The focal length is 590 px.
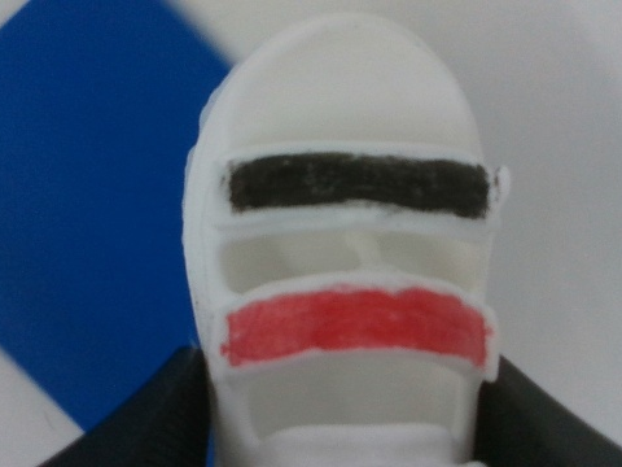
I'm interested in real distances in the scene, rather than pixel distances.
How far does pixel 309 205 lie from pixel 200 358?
3.5cm

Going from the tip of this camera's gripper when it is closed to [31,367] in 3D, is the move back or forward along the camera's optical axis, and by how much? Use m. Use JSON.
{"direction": "forward", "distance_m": 0.056}

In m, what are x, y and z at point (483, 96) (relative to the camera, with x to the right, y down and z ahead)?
(0.053, -0.042, 0.182)

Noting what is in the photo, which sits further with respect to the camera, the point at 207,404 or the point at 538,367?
the point at 538,367

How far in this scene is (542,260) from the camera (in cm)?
19.2

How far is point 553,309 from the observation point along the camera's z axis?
196 mm

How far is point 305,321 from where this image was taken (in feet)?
0.326

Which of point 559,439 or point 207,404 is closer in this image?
point 559,439

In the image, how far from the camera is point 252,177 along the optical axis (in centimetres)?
10.8

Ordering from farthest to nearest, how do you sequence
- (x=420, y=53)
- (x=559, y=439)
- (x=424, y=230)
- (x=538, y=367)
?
(x=538, y=367) → (x=420, y=53) → (x=424, y=230) → (x=559, y=439)

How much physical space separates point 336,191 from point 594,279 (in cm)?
13.0

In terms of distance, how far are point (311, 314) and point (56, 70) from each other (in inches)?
4.45

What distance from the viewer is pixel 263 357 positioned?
0.101 metres

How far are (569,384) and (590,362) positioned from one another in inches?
0.40

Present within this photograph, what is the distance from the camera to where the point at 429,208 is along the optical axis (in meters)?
0.106

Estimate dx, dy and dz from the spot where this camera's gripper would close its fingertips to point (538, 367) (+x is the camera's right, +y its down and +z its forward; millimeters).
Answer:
(71, 13, 79)

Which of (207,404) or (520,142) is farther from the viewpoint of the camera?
(520,142)

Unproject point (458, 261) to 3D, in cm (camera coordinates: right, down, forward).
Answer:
(4.6, 0.9, 18.5)

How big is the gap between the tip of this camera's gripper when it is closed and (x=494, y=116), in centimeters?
10.7

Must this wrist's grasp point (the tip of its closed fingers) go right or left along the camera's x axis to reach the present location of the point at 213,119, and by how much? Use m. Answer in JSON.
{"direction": "left", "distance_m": 0.025}

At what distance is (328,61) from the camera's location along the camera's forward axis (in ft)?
0.387

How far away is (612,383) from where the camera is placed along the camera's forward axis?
203 millimetres

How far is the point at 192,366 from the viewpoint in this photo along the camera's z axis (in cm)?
10.4

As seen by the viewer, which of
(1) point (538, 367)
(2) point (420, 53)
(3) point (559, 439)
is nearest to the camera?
(3) point (559, 439)

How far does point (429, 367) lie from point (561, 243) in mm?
110

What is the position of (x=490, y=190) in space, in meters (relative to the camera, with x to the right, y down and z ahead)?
(0.057, -0.014, 0.186)

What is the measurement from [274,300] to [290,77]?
4.6 centimetres
